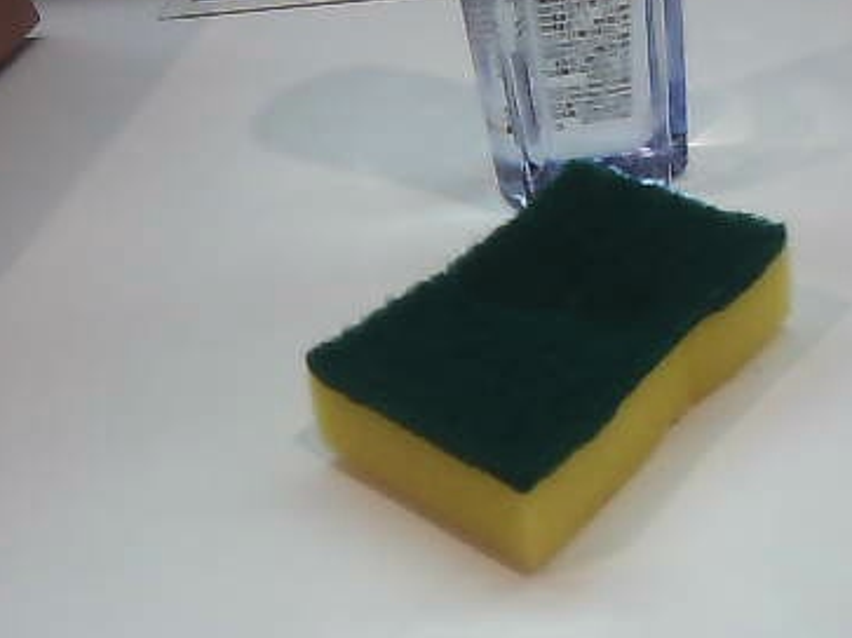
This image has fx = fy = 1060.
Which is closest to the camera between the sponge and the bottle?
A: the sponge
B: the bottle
A

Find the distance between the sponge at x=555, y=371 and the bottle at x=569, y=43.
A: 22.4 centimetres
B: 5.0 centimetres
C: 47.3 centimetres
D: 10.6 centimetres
D

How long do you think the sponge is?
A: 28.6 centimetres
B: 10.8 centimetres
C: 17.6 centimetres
B

